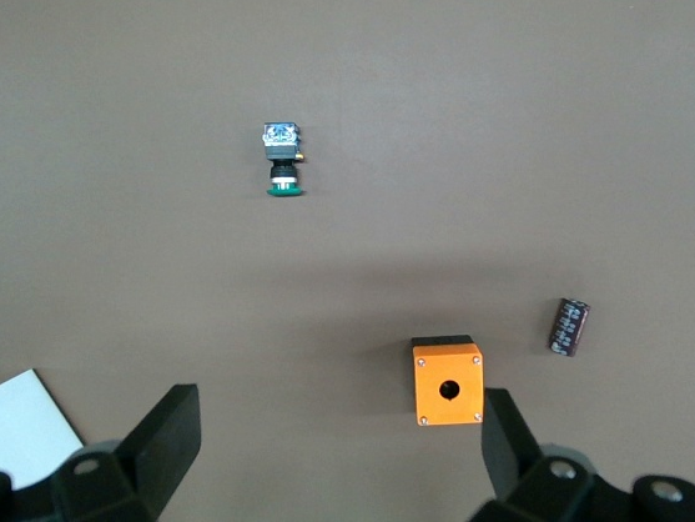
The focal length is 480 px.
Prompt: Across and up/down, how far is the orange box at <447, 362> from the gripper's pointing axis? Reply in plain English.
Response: Move 8.8 centimetres to the right and 12.8 centimetres down.

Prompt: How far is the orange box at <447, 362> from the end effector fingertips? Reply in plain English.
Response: Distance from the fingertips to the orange box at <447, 362>: 37.1 centimetres.

